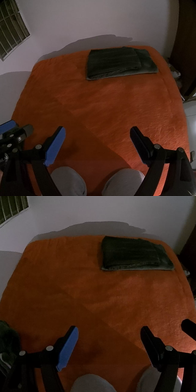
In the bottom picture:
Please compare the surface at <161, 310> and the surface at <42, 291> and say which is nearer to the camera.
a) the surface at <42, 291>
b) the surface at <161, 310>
b)
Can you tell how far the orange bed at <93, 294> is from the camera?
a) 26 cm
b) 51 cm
b)
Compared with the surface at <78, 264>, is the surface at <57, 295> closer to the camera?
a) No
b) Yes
b)
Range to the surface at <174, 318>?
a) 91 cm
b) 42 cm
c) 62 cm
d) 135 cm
b)
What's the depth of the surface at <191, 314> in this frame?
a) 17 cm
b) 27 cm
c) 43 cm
c)
